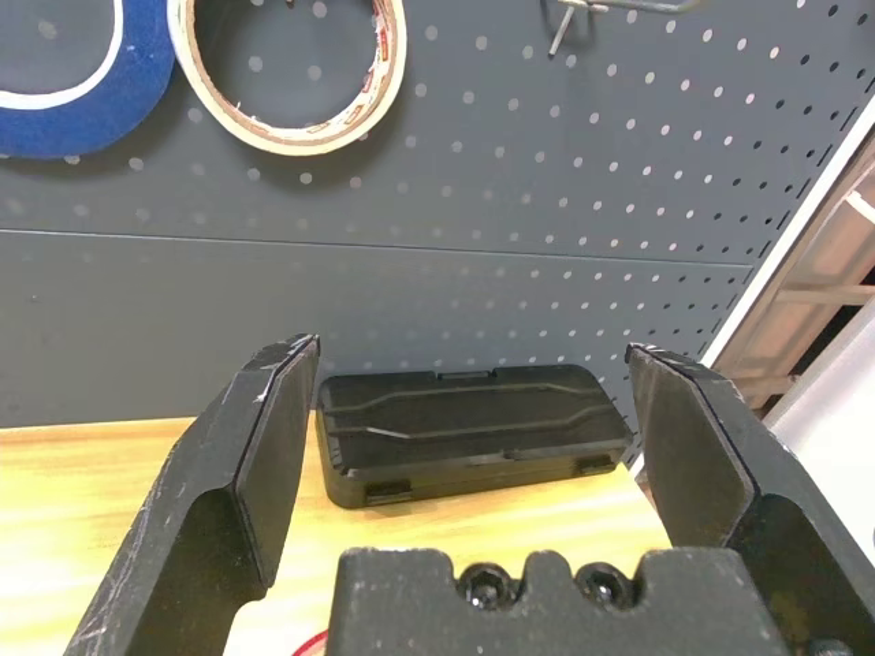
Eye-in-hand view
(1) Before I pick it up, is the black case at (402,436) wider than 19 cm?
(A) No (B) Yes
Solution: A
